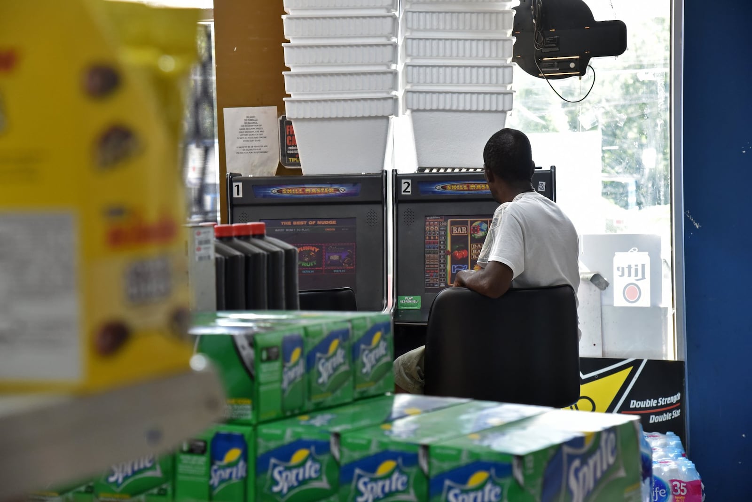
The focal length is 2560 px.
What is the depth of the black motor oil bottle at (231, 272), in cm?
734.9
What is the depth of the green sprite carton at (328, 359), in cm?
607.3
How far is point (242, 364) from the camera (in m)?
5.607
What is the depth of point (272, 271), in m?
7.512
